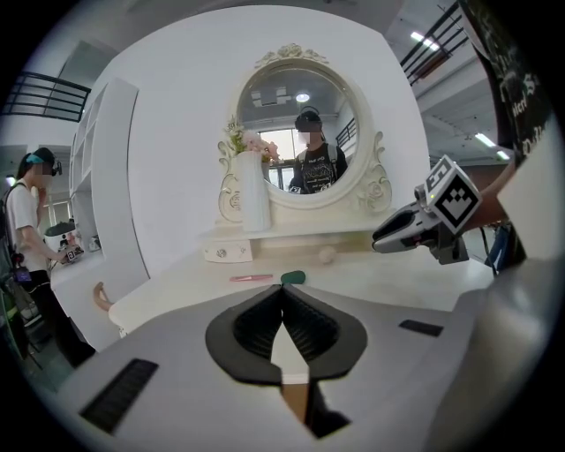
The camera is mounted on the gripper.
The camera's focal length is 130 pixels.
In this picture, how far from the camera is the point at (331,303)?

About 7.5 cm from the camera.

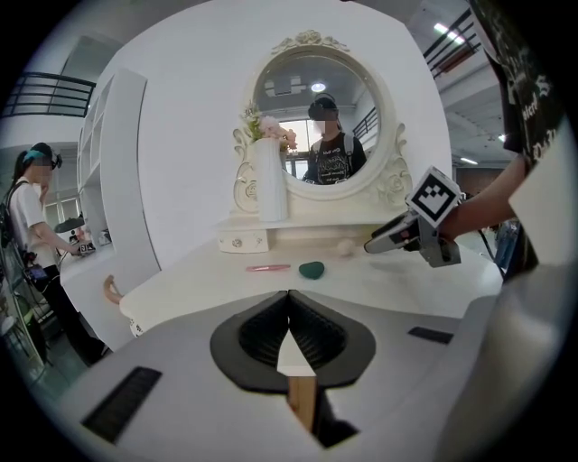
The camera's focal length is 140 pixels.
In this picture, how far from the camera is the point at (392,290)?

About 20.3 cm from the camera.

